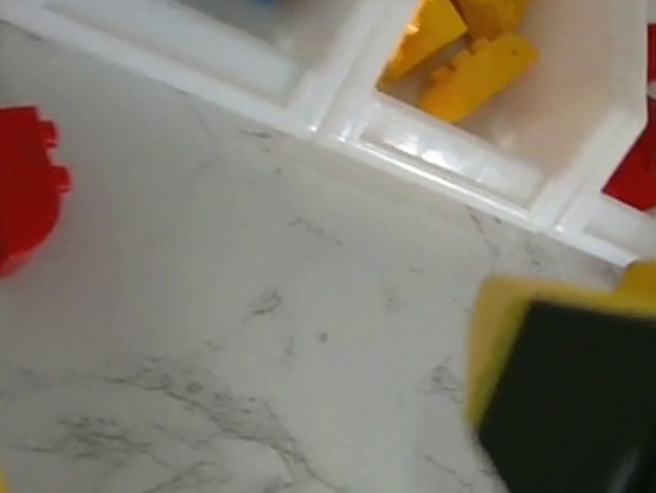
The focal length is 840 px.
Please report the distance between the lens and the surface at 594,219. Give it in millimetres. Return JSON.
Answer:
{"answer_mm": 380}
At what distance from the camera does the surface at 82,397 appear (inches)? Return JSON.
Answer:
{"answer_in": 11.5}
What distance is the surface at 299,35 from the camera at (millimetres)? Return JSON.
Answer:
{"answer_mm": 348}
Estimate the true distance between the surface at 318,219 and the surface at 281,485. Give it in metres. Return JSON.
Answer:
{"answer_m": 0.108}
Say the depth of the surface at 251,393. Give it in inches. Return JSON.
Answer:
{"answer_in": 12.7}
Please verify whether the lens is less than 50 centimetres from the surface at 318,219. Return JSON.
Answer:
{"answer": true}
